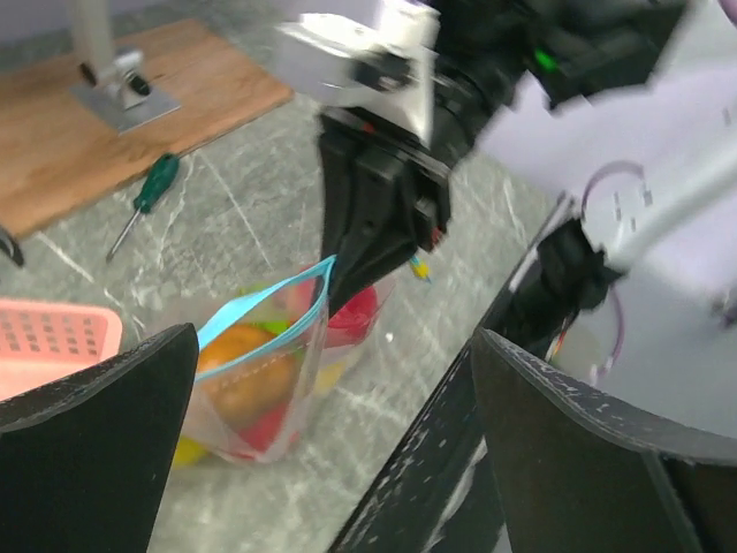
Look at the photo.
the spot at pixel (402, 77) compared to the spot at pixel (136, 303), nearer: The spot at pixel (402, 77)
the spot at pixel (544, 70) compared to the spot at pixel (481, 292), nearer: The spot at pixel (544, 70)
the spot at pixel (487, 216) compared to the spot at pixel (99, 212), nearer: The spot at pixel (99, 212)
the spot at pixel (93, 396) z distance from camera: 0.089 meters
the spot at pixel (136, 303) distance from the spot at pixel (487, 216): 0.491 meters
